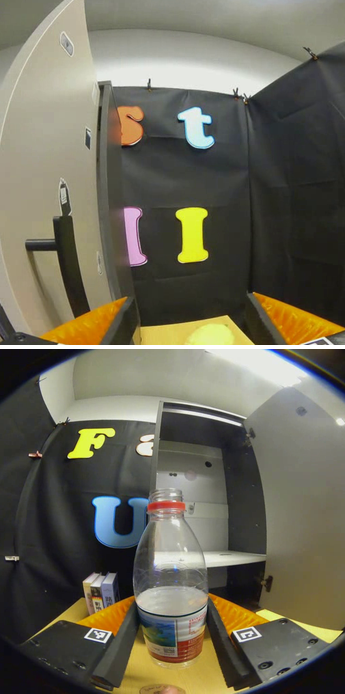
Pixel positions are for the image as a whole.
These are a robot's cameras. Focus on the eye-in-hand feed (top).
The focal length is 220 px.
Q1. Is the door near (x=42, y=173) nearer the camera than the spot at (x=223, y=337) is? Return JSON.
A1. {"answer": true}

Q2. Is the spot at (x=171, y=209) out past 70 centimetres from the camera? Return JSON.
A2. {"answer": true}

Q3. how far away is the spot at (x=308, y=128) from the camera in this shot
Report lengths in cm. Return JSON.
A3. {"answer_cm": 84.5}

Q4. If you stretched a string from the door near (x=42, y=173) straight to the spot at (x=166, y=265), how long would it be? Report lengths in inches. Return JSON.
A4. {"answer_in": 38.9}

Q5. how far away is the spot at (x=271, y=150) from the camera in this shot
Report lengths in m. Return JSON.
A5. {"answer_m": 1.126}

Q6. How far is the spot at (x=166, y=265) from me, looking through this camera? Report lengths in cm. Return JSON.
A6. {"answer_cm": 102.6}

